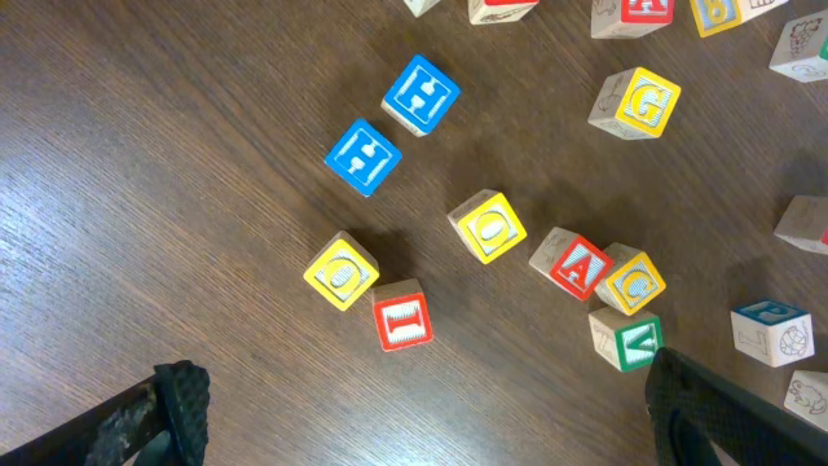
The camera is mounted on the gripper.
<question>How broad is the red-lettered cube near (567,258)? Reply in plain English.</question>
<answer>The red-lettered cube near (567,258) is roughly 3.9 centimeters across.</answer>
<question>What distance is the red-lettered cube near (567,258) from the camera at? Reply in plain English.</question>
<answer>The estimated depth of the red-lettered cube near (567,258) from the camera is 24.3 centimeters.</answer>
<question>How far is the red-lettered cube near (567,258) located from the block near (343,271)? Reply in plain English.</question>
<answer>Straight-line distance, the red-lettered cube near (567,258) to the block near (343,271): 12.8 centimeters.</answer>
